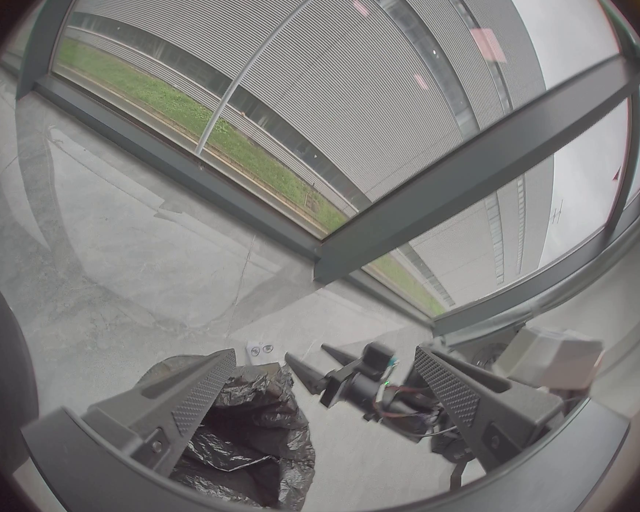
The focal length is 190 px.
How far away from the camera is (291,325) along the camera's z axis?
51.5cm

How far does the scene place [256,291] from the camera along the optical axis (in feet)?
1.591

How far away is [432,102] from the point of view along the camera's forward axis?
1.439 ft

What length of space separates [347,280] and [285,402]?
0.635 m

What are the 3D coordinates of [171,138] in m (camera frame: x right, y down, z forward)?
(-0.417, -0.329, 0.396)

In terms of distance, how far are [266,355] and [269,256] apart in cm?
28.4

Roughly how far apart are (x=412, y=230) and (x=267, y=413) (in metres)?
0.509

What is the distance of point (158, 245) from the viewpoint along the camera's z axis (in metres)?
0.345

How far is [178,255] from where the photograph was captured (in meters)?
0.371

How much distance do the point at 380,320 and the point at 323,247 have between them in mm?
478

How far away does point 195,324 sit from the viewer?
1.118 feet

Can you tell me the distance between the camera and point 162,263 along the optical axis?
13.34 inches

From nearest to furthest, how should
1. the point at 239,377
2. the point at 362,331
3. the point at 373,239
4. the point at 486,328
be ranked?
the point at 239,377, the point at 373,239, the point at 362,331, the point at 486,328

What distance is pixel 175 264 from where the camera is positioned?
0.359m

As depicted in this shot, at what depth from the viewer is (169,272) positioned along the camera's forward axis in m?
0.343

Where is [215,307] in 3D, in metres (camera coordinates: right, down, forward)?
(-0.236, 0.116, 0.390)

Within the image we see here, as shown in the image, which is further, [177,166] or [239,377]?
[177,166]

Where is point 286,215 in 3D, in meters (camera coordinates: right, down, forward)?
(-0.115, -0.135, 0.628)

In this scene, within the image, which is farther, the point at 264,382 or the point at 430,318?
the point at 430,318

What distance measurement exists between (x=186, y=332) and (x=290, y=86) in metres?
0.682

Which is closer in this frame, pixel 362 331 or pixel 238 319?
pixel 238 319

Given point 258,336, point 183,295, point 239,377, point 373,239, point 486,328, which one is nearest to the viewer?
point 239,377

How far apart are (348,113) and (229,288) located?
598 millimetres
